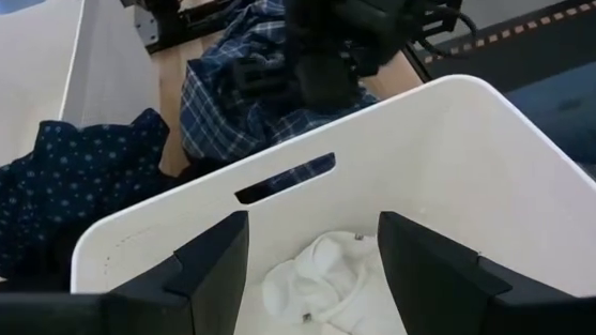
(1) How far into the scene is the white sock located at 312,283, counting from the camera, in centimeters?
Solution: about 34.2 cm
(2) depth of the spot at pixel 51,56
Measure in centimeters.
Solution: about 54.7 cm
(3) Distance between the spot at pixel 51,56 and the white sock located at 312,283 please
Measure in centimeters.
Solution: about 55.1 cm
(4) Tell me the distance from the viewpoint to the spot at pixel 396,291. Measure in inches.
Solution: about 3.7 in
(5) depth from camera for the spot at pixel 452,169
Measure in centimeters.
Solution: about 30.6 cm
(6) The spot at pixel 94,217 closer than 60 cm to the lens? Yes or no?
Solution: yes
